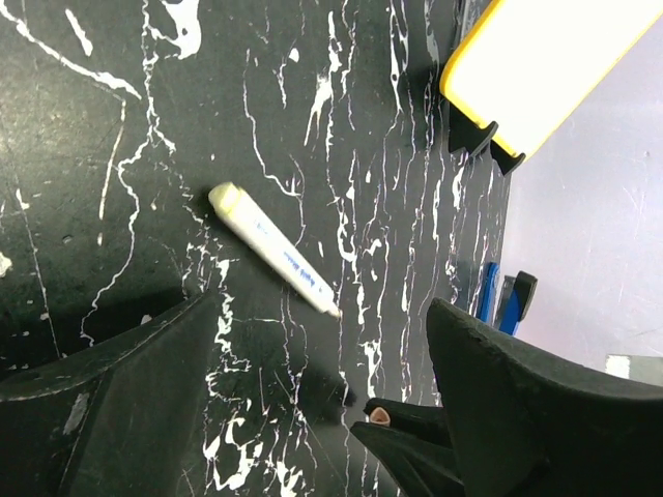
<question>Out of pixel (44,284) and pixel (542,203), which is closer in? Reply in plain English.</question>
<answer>Pixel (44,284).</answer>
